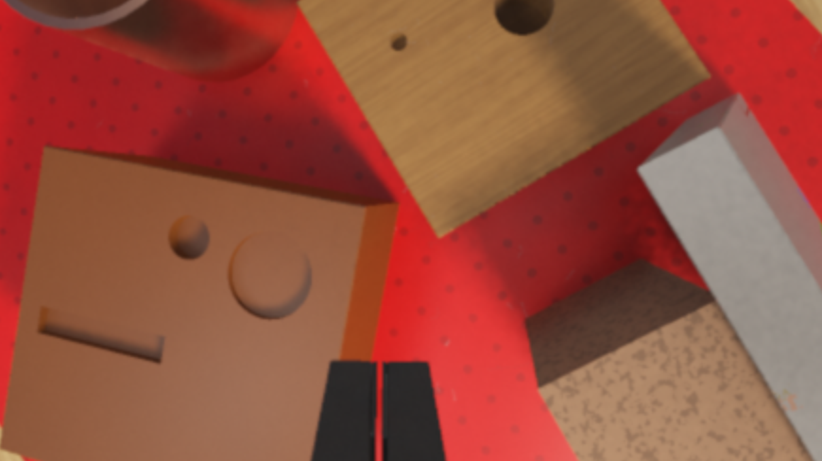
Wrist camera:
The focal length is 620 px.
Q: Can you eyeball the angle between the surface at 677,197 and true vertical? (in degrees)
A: approx. 66 degrees
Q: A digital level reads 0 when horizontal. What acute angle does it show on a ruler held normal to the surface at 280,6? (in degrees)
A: approx. 0 degrees
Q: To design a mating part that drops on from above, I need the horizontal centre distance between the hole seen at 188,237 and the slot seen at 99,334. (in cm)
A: approx. 5 centimeters
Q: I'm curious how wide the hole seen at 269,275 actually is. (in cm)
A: approx. 3 centimeters
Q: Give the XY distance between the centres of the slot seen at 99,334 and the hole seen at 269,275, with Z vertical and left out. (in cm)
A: approx. 6 centimeters
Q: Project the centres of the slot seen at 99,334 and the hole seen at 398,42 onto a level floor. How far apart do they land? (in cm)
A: approx. 14 centimeters
